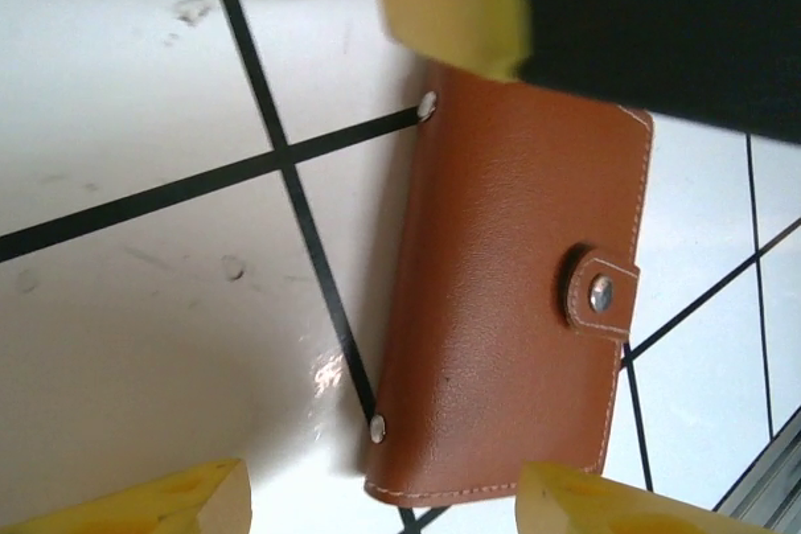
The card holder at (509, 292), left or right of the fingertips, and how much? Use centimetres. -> 3.0 right
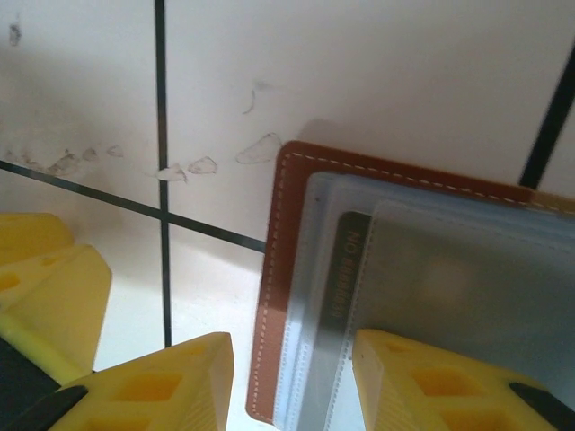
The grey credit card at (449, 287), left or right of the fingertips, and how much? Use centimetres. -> 3.3 right
